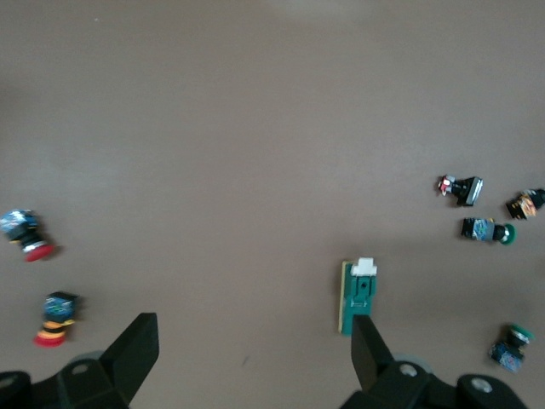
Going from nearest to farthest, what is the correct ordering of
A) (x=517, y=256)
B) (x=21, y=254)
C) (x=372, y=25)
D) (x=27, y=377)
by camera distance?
(x=27, y=377)
(x=21, y=254)
(x=372, y=25)
(x=517, y=256)

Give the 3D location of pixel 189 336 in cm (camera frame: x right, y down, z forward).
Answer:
(-14.1, 21.1, 54.2)

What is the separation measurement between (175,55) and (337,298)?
487 mm

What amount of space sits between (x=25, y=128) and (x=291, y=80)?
42.9 centimetres

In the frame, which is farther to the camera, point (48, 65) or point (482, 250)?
point (482, 250)

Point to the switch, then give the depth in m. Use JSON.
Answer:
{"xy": [358, 296], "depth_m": 0.527}

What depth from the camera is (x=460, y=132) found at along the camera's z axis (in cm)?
59.3

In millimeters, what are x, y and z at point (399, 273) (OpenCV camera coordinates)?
(221, 115, 584)

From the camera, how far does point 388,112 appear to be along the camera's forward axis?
0.577 m

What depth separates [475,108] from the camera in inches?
23.46

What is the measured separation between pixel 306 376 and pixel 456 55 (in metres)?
0.628

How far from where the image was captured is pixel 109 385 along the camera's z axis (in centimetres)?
10.0

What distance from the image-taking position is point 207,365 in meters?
0.546

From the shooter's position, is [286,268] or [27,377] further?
[286,268]

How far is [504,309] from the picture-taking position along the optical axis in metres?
0.609

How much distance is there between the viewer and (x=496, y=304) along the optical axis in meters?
0.607

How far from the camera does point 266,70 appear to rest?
0.550m

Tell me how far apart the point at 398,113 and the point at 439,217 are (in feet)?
0.656
